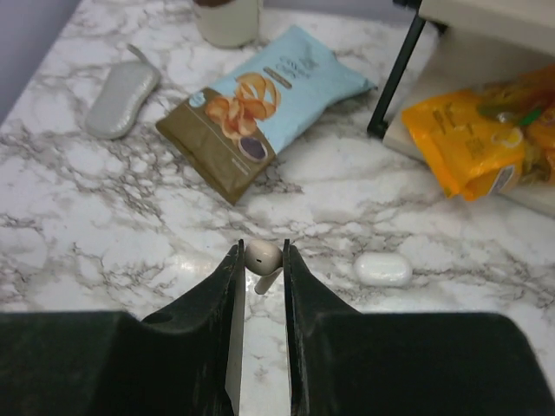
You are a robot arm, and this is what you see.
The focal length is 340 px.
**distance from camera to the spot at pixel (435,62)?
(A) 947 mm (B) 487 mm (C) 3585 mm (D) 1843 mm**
B

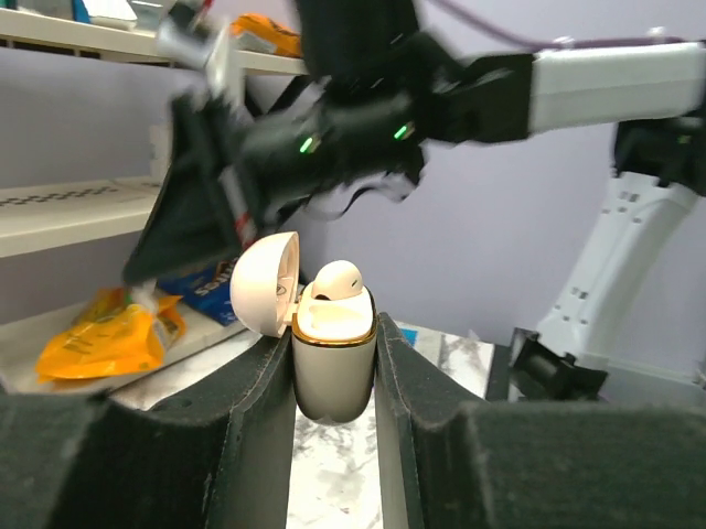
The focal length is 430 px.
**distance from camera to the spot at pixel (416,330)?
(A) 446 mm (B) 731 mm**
B

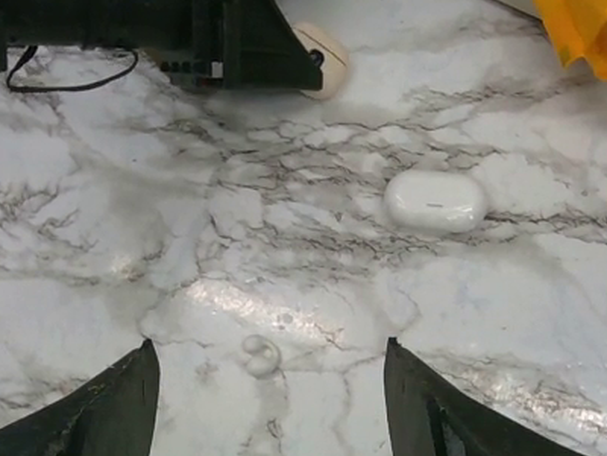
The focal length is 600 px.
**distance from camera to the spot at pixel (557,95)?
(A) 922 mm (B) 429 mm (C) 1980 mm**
B

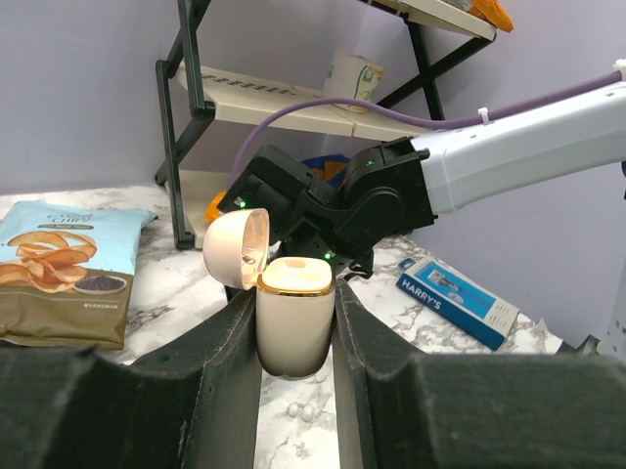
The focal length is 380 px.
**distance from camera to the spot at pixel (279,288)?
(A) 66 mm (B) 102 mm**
B

